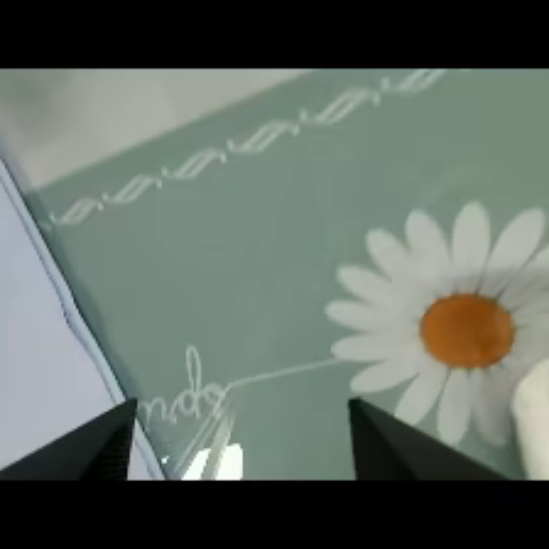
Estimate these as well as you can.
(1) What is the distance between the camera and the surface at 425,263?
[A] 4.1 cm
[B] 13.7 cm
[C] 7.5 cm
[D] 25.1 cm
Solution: [D] 25.1 cm
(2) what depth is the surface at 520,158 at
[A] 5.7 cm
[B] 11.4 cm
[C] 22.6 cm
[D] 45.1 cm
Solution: [C] 22.6 cm
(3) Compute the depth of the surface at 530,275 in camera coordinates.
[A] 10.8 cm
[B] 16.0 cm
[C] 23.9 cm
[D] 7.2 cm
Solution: [C] 23.9 cm
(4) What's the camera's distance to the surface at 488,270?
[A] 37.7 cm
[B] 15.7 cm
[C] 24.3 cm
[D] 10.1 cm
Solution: [C] 24.3 cm
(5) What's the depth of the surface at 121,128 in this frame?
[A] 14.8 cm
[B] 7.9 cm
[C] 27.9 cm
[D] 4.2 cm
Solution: [C] 27.9 cm
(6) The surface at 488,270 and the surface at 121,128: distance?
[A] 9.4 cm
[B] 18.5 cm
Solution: [B] 18.5 cm
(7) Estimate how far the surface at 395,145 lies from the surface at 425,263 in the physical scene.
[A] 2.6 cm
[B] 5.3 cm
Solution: [B] 5.3 cm
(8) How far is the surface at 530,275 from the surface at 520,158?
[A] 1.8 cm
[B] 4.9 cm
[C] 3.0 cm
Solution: [B] 4.9 cm
